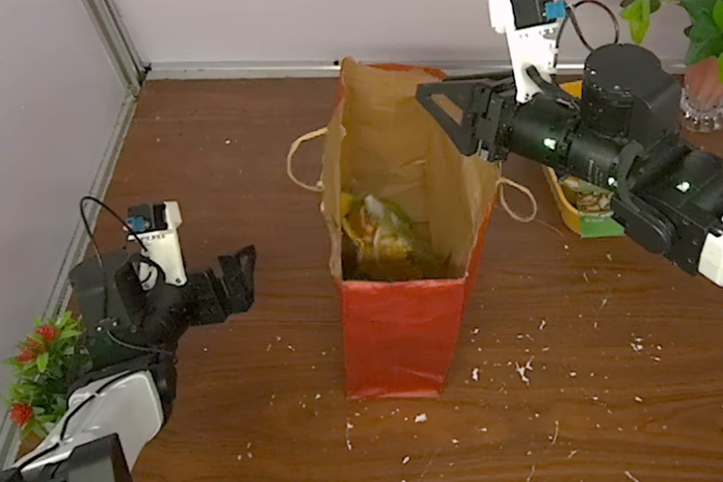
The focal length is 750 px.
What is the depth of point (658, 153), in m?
0.56
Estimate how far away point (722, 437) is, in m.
0.86
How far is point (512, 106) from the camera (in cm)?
61.8
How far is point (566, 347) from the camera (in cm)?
92.9
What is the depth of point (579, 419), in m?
0.88
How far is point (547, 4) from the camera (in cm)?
61.5
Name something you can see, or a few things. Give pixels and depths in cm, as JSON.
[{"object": "small red flower plant", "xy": [51, 358], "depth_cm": 75.7}]
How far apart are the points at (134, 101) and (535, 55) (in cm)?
88.9
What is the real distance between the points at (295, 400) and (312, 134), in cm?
32.9
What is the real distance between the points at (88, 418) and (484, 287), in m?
0.54
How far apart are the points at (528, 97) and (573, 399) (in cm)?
43.8
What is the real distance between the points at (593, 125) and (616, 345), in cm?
47.0
